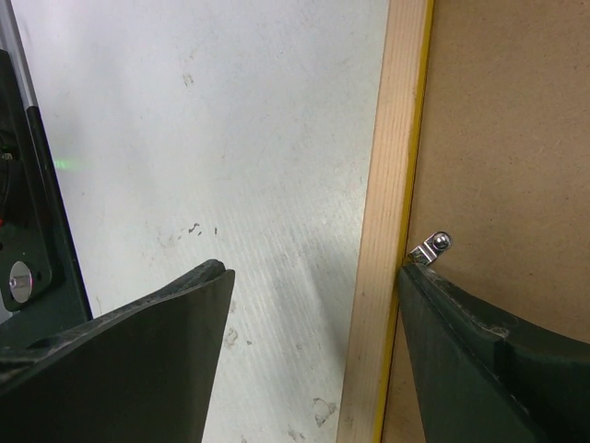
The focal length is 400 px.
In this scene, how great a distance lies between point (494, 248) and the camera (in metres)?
0.135

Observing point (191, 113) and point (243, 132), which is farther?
point (191, 113)

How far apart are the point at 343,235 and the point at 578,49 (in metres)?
0.108

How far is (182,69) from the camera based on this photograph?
230 mm

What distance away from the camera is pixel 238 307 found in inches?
8.16

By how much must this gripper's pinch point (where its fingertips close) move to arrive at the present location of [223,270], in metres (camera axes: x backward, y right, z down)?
(0.006, -0.032, -0.001)

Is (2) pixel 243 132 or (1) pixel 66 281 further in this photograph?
(1) pixel 66 281

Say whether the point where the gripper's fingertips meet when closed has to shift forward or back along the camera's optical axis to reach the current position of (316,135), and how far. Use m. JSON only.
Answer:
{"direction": "forward", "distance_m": 0.035}

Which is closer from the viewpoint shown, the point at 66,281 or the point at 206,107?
the point at 206,107

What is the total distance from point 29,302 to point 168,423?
0.266 metres

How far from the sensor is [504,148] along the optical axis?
0.134 m

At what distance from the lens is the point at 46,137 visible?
1.024ft

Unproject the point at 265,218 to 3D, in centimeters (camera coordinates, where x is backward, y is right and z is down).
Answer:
(-19.9, -1.4, -0.2)

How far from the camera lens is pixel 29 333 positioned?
30.9 centimetres

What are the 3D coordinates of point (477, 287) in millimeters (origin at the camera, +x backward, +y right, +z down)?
(-139, 65, 24)

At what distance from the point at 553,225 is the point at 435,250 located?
4.0 centimetres

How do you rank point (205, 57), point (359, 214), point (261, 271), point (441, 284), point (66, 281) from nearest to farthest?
point (441, 284) → point (359, 214) → point (261, 271) → point (205, 57) → point (66, 281)

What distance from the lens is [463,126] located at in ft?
0.462

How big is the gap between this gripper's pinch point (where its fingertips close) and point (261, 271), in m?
0.056

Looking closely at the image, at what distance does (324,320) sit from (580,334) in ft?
0.324

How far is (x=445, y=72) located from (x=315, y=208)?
0.257 feet

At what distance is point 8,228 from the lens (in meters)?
0.312

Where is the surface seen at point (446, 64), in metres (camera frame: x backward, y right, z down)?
(-0.144, 0.056, -0.058)

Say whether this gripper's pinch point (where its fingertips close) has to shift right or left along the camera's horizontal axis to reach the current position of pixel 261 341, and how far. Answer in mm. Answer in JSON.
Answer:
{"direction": "left", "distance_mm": 23}

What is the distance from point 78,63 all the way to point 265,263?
206 mm

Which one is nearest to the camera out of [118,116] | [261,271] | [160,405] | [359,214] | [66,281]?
[160,405]

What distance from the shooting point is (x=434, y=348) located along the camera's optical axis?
10.4cm
